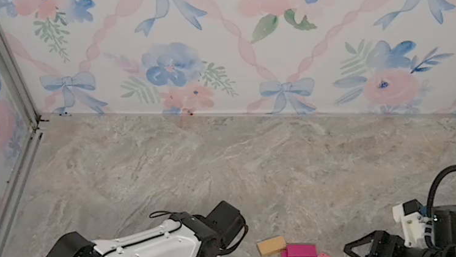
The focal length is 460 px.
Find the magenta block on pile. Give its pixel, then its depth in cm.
(302, 254), 96.3 cm
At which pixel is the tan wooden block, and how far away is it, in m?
(269, 246), 0.986 m
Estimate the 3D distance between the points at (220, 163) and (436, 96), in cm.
61.2
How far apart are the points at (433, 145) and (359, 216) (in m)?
0.323
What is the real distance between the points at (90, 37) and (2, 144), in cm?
34.9
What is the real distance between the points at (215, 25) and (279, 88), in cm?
25.1
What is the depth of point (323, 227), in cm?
102.3
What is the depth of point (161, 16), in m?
1.047
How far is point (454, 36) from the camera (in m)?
1.084
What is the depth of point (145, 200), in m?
1.069
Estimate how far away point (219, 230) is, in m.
0.757
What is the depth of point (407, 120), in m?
1.236
